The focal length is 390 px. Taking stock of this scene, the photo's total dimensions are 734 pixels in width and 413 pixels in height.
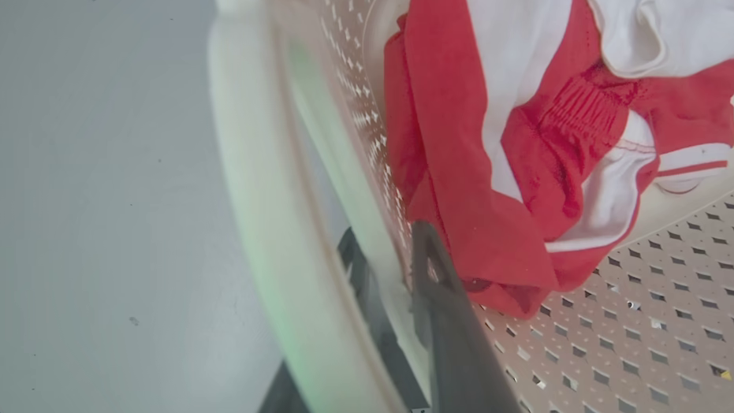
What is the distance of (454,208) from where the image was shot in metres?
0.156

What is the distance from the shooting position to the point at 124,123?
367 mm

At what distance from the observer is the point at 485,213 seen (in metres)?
0.155

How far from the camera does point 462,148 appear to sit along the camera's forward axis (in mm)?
153

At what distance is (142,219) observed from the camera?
15.24 inches

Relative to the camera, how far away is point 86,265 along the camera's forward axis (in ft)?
1.311

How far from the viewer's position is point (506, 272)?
0.155 meters

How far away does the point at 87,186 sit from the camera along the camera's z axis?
0.384 metres

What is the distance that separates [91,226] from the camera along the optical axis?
392 mm
